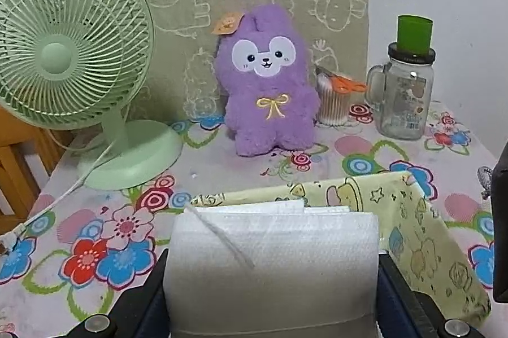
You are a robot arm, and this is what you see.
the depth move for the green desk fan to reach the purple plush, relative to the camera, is farther
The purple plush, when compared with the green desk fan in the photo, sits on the right.
